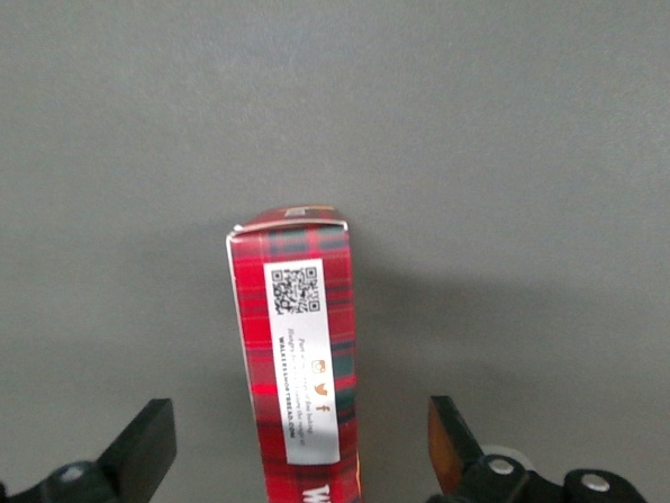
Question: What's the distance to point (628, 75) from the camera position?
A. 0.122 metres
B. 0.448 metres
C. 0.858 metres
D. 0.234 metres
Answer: D. 0.234 metres

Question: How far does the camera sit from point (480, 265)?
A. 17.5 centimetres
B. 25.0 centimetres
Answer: B. 25.0 centimetres

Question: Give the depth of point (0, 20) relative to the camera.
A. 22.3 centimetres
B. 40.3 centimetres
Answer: A. 22.3 centimetres

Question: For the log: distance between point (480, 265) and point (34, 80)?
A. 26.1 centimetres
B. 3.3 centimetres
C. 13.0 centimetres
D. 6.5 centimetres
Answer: A. 26.1 centimetres

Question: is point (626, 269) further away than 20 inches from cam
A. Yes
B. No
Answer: B. No

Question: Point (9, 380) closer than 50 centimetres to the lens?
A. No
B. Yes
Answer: B. Yes

